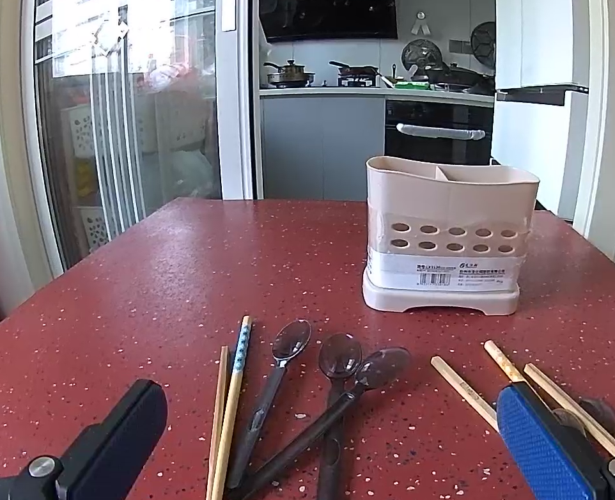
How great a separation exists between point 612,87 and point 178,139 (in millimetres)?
871

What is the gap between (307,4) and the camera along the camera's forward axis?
88.12 inches

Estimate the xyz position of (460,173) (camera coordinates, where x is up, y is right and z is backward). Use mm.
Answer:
(78, 153, -370)

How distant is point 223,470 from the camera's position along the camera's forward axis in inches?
7.66

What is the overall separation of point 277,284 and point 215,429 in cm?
21.3

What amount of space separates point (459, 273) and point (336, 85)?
86.08 inches

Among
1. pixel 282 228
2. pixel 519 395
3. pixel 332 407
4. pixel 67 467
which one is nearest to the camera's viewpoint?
pixel 67 467

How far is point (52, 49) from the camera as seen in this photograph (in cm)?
78.2

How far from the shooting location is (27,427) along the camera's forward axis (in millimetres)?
219

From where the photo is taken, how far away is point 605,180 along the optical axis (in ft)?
1.683

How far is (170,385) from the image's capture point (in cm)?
27.5

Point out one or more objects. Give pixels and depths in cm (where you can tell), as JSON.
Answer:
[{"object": "beige utensil holder", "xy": [451, 232], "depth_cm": 32.5}, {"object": "glass sliding door", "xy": [121, 56]}, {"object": "kitchen doorway", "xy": [371, 24], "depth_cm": 221.1}, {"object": "red table", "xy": [134, 280], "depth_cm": 44.5}]

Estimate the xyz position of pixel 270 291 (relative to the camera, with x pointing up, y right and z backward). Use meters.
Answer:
(-0.043, -0.039, -0.412)

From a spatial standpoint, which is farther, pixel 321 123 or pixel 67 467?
pixel 321 123

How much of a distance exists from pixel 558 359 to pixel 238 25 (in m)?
0.725

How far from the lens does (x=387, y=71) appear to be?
2324 millimetres

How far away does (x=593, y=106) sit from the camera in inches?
19.94

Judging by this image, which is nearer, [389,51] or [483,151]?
[483,151]
